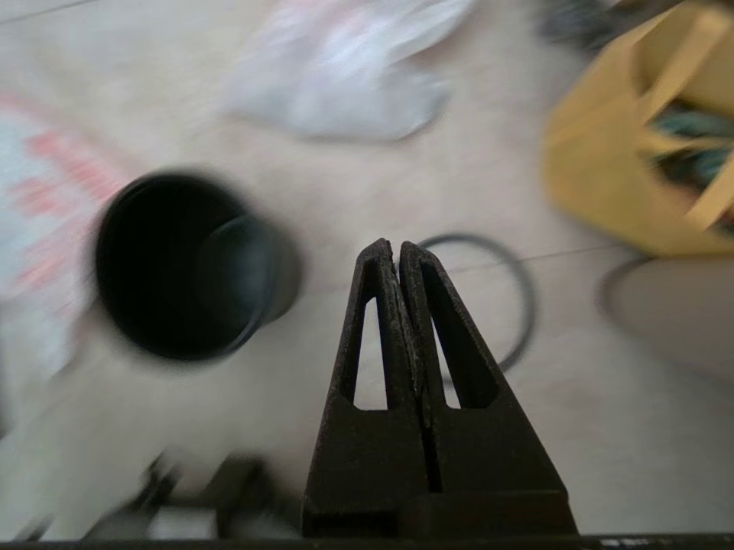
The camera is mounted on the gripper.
Prompt: Distance of the spot at pixel <684, 264> from the lens? Answer in a sentence.
Response: It's about 0.574 m away.

Prompt: Distance of the spot at pixel <371, 23> from the lens? Answer in a sentence.
Response: It's about 0.716 m away.

Prompt: Distance of the spot at pixel <599, 509> from the lens? Answer in a sentence.
Response: It's about 0.793 m away.

Prompt: Distance of the spot at pixel <666, 44> from the lens? Answer in a sentence.
Response: It's about 0.478 m away.

Prompt: Distance of the spot at pixel <293, 96> from the lens? Answer in a sentence.
Response: It's about 0.782 m away.

Prompt: Distance of the spot at pixel <433, 69> from the lens? Answer in a sentence.
Response: It's about 0.821 m away.

